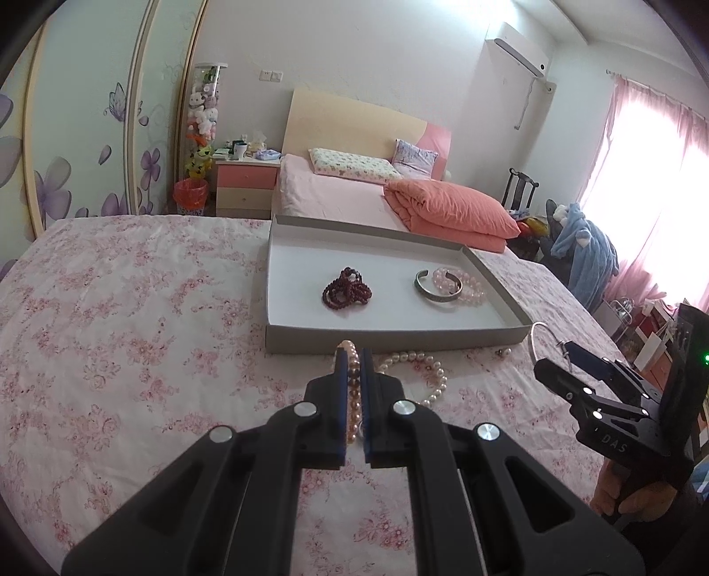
straight-line distance the surface at (x=166, y=286) to the surface at (x=531, y=230): 2.54 m.
distance from camera to the surface at (x=541, y=130): 2.15 m.
the surface at (x=405, y=343) depth estimate: 0.24 m.
spatial distance the surface at (x=359, y=57) to the surface at (x=518, y=251): 2.21 m.
direct distance the surface at (x=395, y=135)–the surface at (x=541, y=130): 1.86 m.
